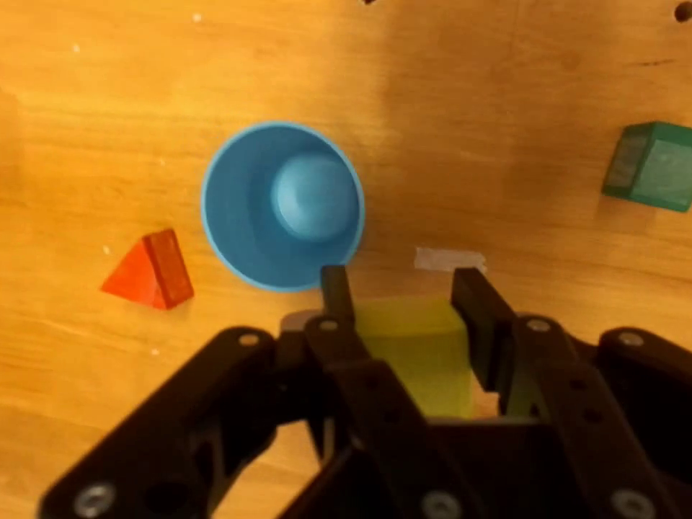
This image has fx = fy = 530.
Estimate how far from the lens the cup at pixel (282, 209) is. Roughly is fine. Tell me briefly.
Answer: The distance between the lens and the cup at pixel (282, 209) is 32 cm.
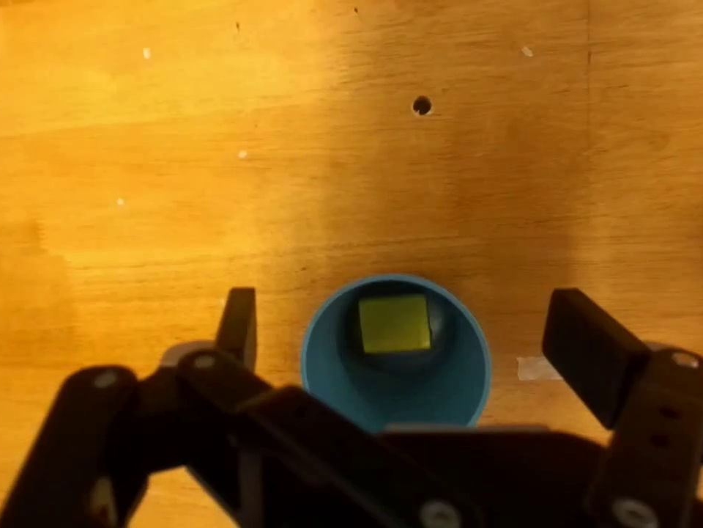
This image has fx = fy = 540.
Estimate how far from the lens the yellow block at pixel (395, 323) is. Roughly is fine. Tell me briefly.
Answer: The distance between the lens and the yellow block at pixel (395, 323) is 27 cm.
